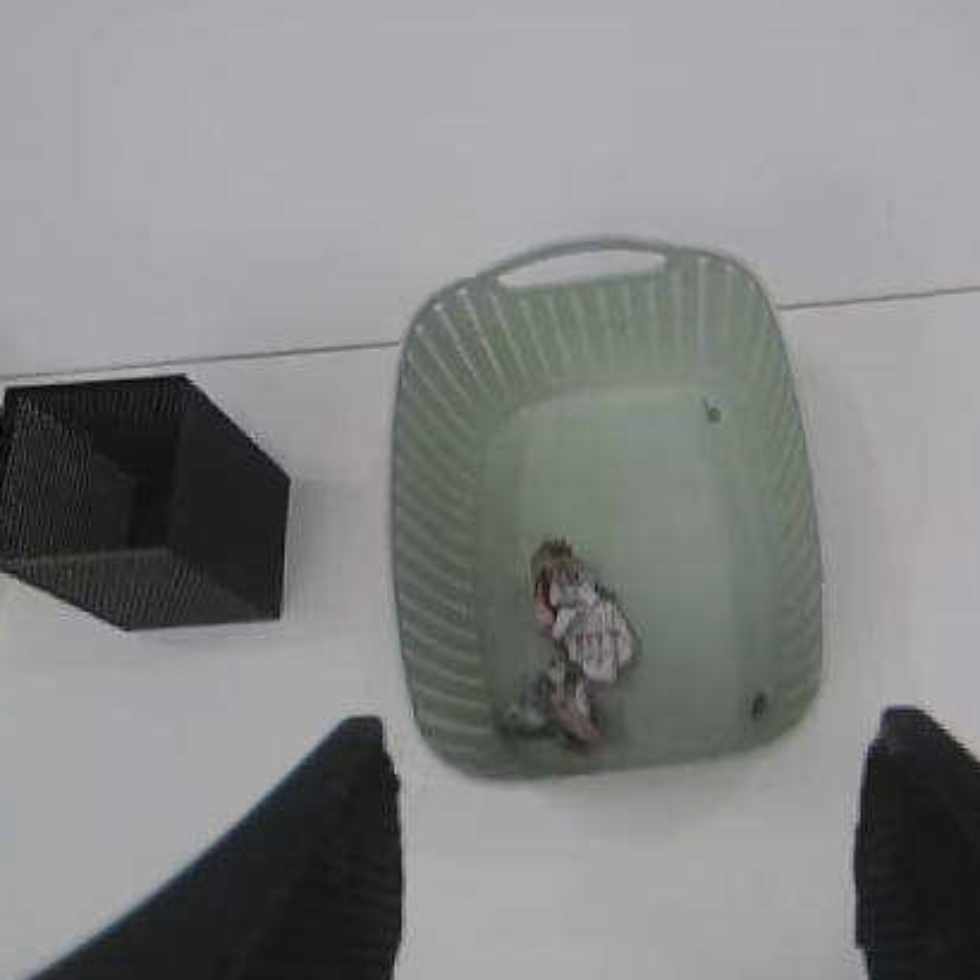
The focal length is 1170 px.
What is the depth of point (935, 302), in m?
0.54
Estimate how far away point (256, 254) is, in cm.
59.0
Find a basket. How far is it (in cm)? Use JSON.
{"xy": [450, 450], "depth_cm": 49.9}
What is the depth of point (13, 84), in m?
0.64
